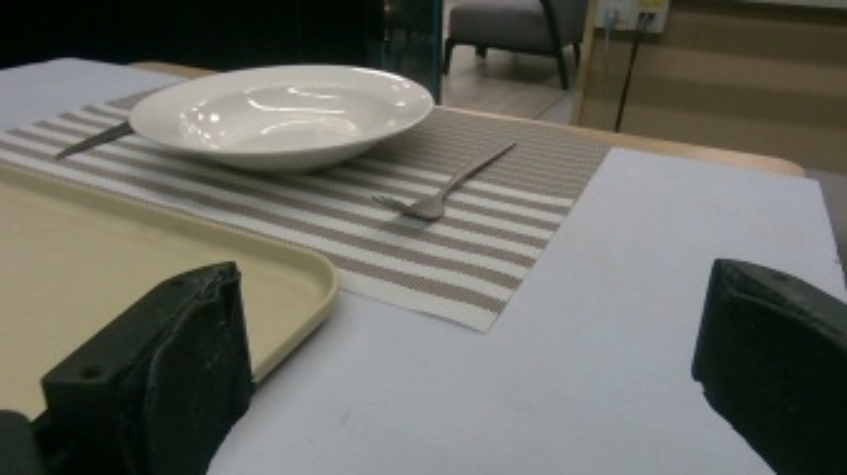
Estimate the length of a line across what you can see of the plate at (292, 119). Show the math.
True size ≈ 19.5 cm
Edges: (129, 119), (420, 119)
Apparent size = 420 − 129 = 291 px
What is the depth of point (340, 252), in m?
0.295
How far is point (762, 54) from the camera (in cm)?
130.1
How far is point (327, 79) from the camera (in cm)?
47.0
